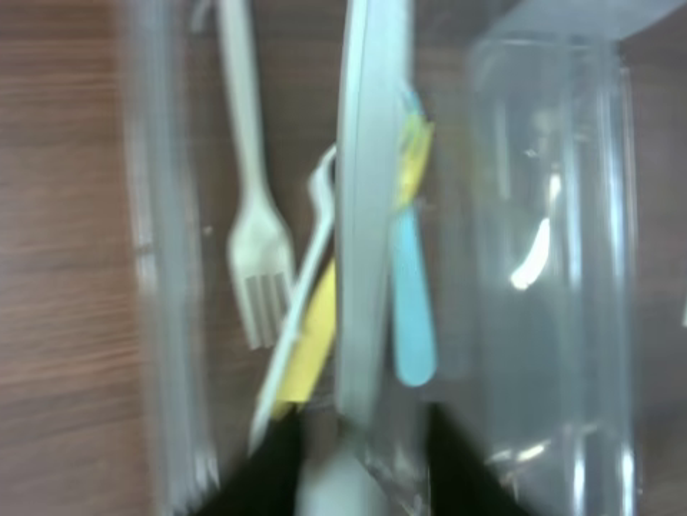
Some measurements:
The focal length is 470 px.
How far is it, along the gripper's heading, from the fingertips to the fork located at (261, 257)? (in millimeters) 124 millimeters
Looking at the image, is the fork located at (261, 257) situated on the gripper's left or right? left
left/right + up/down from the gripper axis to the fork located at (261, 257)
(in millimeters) left by 49 millimeters, down by 22 millimeters
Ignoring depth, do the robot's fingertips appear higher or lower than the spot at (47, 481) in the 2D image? higher
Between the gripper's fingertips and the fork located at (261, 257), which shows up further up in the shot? the fork located at (261, 257)
